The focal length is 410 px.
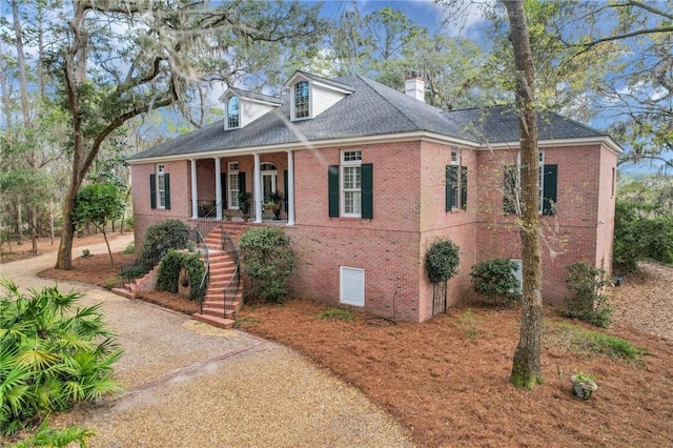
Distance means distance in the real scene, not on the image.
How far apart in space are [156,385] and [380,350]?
4.79 metres

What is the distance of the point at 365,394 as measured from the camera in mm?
7684

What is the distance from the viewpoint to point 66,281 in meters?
17.5

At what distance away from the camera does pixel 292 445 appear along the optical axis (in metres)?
6.19

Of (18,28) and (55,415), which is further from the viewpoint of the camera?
(18,28)

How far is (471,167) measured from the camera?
48.5 feet

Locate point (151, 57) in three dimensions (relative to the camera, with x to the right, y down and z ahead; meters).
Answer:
(-7.10, -6.41, 15.91)

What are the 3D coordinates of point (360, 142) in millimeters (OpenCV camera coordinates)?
(700, -2410, 12234)

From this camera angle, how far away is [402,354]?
9.37 meters

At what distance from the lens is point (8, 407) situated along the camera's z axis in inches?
225

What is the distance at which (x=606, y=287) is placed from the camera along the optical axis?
53.9ft

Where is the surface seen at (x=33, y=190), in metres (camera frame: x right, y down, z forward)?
(-17.23, -1.88, 23.50)

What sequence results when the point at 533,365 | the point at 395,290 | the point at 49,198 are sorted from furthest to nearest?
the point at 49,198 > the point at 395,290 > the point at 533,365

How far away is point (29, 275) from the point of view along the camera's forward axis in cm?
1895

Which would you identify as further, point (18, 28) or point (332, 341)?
point (18, 28)

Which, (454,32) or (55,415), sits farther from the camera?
(454,32)

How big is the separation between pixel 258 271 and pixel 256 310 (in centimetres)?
118

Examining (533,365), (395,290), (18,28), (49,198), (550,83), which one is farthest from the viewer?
(49,198)

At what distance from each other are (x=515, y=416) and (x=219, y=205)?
1360 centimetres

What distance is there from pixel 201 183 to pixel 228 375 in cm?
1224

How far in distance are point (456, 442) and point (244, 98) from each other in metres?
15.3

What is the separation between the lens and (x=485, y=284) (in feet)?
44.1

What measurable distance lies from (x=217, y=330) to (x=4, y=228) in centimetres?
2261
